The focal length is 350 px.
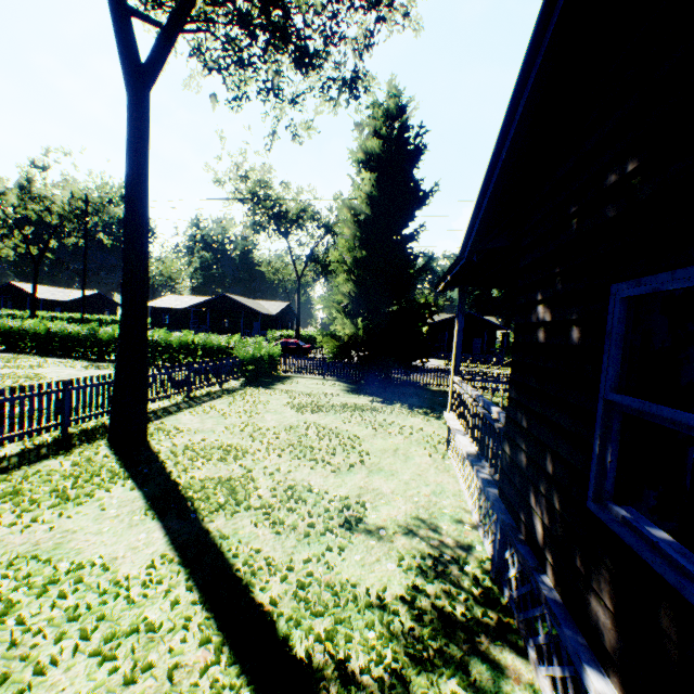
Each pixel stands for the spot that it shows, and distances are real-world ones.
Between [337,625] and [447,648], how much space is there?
1.12 metres

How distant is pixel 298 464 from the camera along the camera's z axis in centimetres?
773

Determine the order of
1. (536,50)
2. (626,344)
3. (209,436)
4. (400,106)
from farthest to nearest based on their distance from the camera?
(400,106) > (209,436) > (536,50) > (626,344)

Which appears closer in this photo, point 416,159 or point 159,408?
point 159,408

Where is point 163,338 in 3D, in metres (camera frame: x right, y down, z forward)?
(-11.27, -0.50, 21.28)

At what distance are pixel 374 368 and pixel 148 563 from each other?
1437cm

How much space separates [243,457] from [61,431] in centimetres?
462

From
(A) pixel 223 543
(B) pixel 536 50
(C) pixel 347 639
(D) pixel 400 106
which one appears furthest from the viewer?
(D) pixel 400 106

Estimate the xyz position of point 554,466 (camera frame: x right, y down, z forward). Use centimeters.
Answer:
(184, 106, 308)

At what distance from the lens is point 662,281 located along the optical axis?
6.41 feet

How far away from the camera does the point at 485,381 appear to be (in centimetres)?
923

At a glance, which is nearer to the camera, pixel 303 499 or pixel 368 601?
pixel 368 601

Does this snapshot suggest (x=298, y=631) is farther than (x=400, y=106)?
No

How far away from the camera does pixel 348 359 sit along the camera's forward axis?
20266mm

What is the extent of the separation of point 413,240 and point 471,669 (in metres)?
18.4

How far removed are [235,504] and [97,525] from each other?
1.94m

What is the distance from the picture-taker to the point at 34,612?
3539 mm

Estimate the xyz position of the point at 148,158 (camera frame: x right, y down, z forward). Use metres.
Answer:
(-4.72, -4.46, 8.23)

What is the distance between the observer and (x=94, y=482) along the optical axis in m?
6.32

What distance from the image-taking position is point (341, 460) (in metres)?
8.23

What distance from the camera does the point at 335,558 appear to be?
4.70 metres

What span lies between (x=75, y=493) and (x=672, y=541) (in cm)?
761

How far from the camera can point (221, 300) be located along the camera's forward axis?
4750cm
